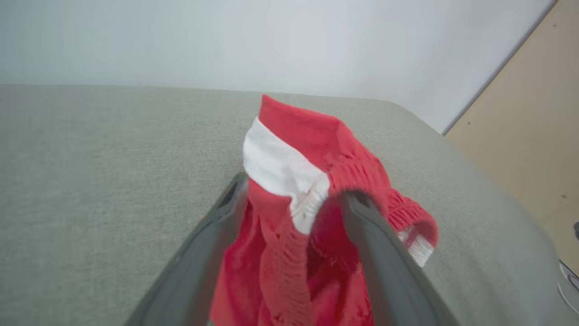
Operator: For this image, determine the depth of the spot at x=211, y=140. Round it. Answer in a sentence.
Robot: Relative to the camera, the spot at x=211, y=140 sits at a depth of 0.25 m.
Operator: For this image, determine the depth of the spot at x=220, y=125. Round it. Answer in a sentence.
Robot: Relative to the camera, the spot at x=220, y=125 sits at a depth of 0.27 m.
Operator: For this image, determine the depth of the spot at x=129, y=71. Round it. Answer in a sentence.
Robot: Relative to the camera, the spot at x=129, y=71 sits at a depth of 0.41 m.
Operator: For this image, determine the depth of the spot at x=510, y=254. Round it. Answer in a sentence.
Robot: Relative to the camera, the spot at x=510, y=254 sits at a depth of 0.31 m.
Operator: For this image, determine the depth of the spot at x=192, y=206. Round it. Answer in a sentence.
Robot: Relative to the camera, the spot at x=192, y=206 sits at a depth of 0.18 m.
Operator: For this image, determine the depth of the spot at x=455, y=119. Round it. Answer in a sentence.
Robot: Relative to the camera, the spot at x=455, y=119 sits at a depth of 1.13 m.
